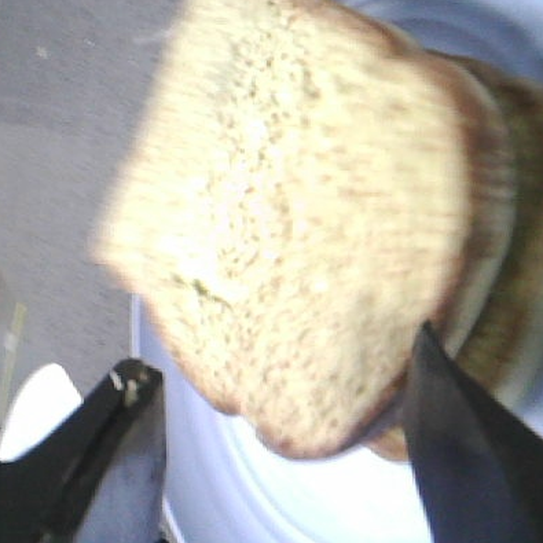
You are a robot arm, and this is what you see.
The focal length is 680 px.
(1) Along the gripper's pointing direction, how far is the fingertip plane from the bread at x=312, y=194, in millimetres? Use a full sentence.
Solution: The remaining forward travel before the fingers are even with the bread at x=312, y=194 is 52 mm.
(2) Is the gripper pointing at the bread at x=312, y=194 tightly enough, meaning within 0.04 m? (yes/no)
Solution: Yes
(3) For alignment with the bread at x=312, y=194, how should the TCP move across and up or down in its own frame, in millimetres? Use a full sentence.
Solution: The alignment correction needed for the bread at x=312, y=194 in the gripper's frame is 7 mm to the right and 21 mm up.
